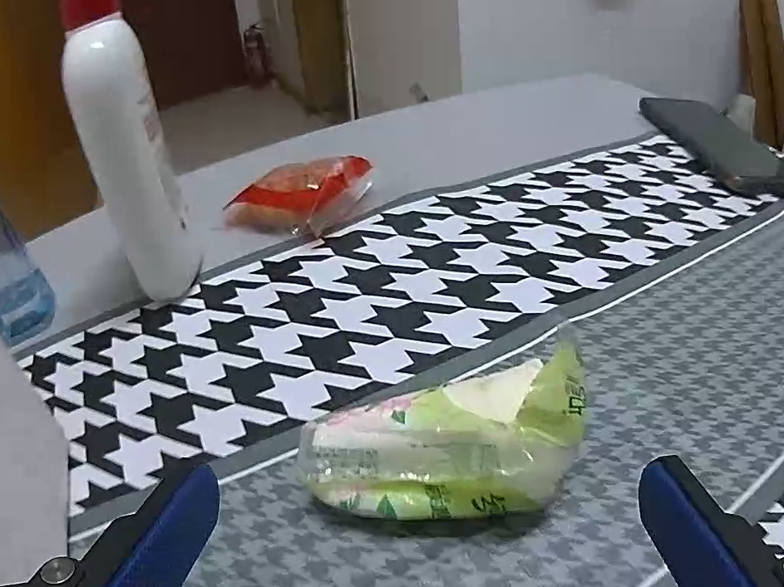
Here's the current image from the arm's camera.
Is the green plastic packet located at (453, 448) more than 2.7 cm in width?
yep
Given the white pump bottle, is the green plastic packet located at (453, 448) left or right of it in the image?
right
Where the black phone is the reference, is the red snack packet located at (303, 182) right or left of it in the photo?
left
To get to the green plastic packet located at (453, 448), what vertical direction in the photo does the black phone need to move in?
down
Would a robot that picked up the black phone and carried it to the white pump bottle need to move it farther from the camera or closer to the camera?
closer
